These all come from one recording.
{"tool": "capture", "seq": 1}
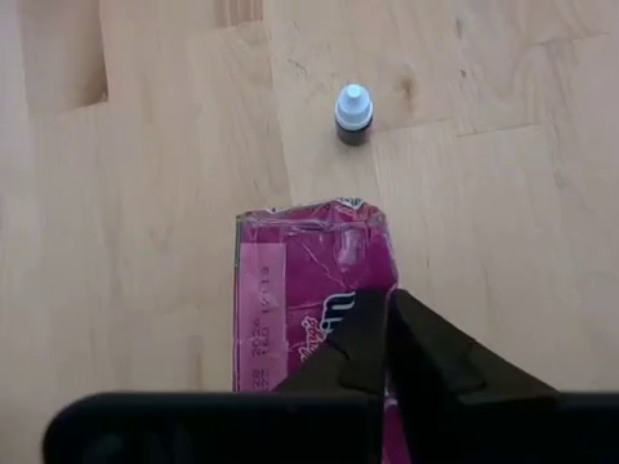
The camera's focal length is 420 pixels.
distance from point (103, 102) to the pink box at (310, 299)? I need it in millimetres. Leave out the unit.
196
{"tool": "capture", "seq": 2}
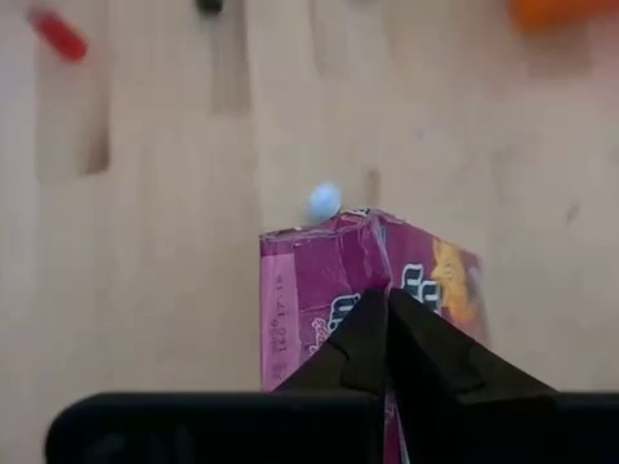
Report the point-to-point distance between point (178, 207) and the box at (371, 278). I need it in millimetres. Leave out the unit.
190
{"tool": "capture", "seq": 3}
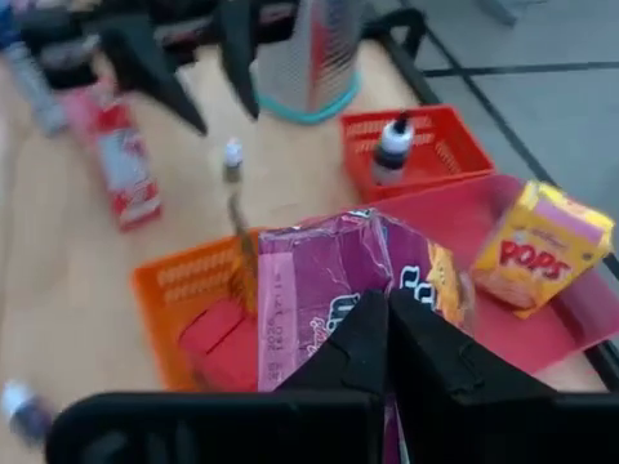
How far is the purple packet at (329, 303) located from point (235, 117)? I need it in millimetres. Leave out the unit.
449
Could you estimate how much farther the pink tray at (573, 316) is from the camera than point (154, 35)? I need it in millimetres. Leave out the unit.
122
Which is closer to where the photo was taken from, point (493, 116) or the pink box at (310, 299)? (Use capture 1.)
pink box at (310, 299)
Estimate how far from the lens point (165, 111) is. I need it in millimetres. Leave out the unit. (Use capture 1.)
239
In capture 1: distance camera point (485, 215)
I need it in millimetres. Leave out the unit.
215
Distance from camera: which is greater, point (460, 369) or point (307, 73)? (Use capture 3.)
point (307, 73)
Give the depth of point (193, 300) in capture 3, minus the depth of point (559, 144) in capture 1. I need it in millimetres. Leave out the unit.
160
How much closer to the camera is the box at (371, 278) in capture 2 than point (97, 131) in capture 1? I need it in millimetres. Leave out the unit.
132
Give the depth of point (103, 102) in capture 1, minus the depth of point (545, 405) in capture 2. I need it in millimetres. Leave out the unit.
209
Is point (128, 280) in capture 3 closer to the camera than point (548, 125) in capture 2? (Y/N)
N
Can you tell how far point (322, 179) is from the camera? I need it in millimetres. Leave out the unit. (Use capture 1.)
226
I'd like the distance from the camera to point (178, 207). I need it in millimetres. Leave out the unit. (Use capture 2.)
269
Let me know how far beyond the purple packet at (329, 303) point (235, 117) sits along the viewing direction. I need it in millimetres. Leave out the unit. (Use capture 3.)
408
